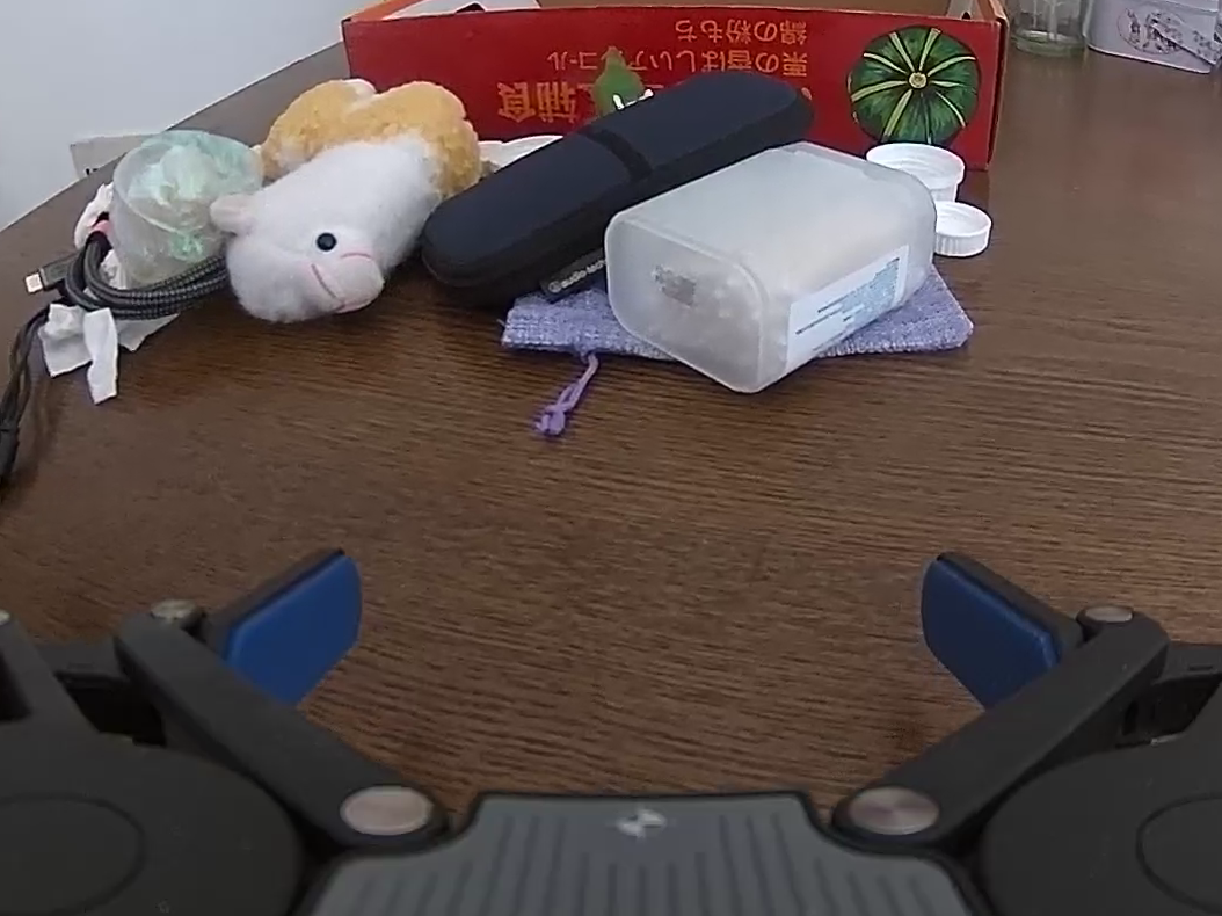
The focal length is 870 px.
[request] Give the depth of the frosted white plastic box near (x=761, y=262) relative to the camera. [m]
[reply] 0.22
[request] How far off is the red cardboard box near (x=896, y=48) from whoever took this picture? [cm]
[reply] 34
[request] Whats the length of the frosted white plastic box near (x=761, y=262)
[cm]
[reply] 10
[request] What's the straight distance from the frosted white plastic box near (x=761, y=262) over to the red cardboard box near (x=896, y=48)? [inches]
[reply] 7
